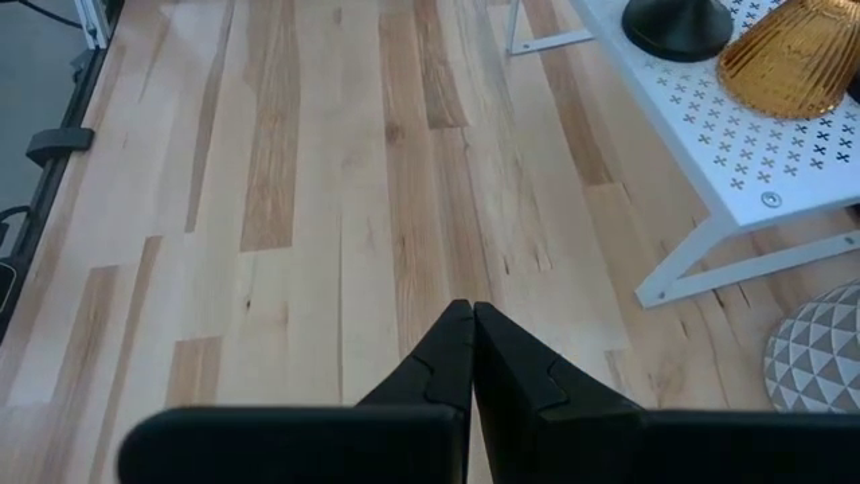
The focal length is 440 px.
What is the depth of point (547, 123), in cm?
43.5
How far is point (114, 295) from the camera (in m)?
0.365
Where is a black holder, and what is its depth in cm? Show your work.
Pixel: (679, 28)
Opposite edges: (624, 30), (731, 30)
Span in pixels = 731 - 624 = 107 px
Physical span ≈ 6.5 cm
Distance = focal length · physical span / span in pixels = 440 · 6.5 / 107 = 26.7 cm
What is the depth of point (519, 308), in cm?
34.7
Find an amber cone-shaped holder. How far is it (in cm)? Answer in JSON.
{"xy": [789, 65], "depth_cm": 23.6}
